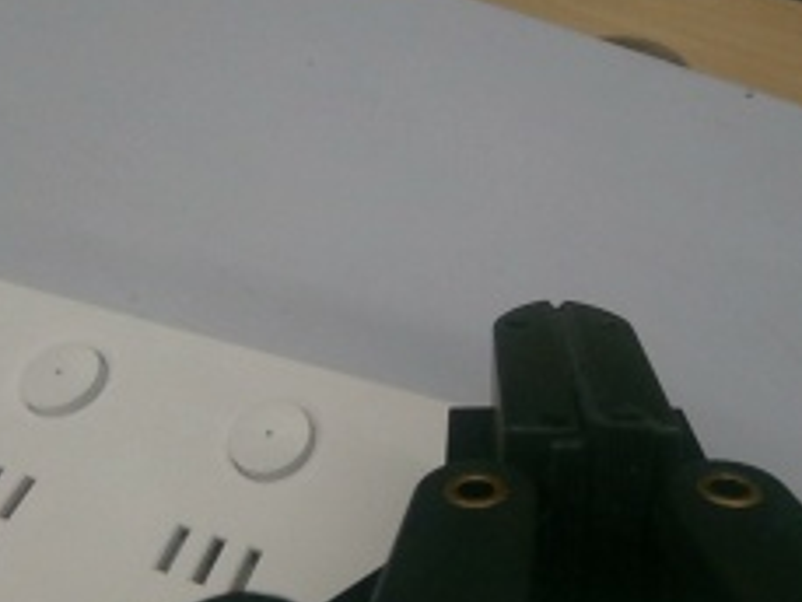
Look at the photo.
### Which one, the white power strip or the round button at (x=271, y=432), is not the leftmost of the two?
the round button

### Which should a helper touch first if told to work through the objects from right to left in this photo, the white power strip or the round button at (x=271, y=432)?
the round button

